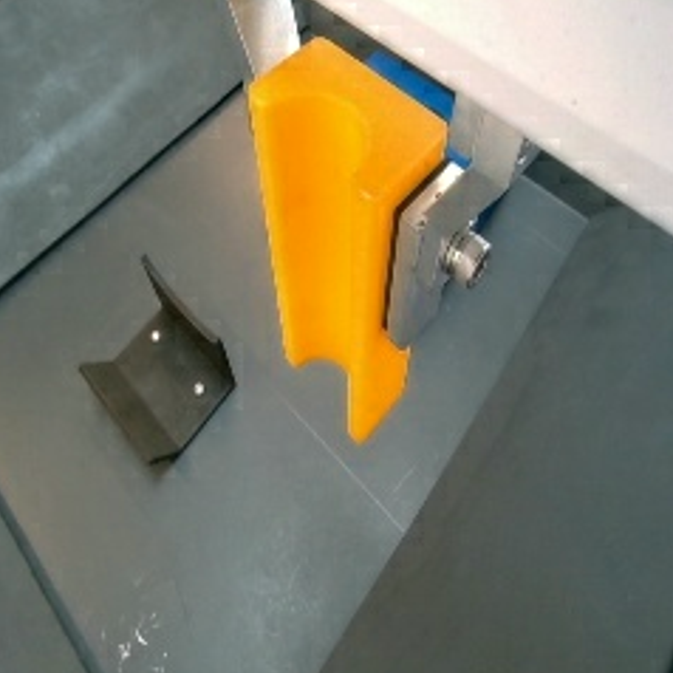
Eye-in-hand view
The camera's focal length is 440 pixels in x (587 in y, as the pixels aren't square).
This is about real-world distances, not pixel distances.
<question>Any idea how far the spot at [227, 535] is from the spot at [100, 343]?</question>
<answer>Approx. 23.2 centimeters</answer>
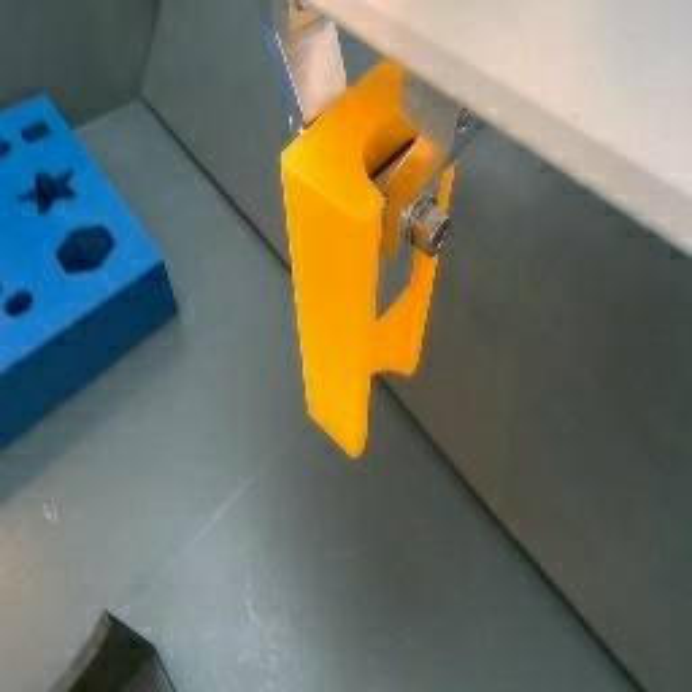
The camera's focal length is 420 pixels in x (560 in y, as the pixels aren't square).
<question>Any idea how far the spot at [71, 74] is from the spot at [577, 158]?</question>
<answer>Approx. 54.4 centimeters</answer>
